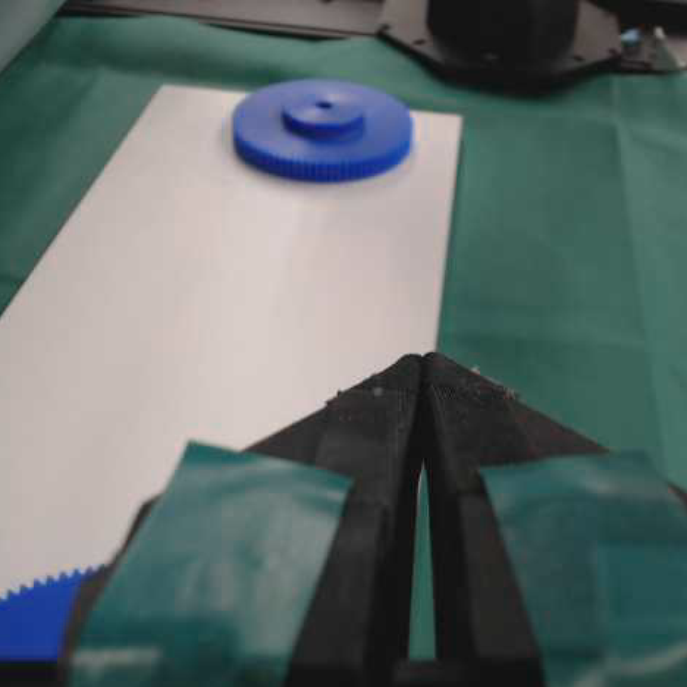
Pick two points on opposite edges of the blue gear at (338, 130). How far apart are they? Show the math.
Real size ~ 11.9 cm
Endpoints: (234, 130), (411, 130)
Size in the image = 411 - 234 = 177 px
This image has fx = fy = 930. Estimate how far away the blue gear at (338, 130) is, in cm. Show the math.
Depth = focal length * real size / size in the image = 930 * 11.9 / 177 = 62.5 cm
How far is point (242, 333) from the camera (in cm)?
47.7
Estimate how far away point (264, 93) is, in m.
0.659
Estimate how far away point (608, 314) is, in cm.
51.6
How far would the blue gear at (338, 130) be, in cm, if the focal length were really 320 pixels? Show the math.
Depth = focal length * real size / size in the image = 320 * 11.9 / 177 = 21.5 cm
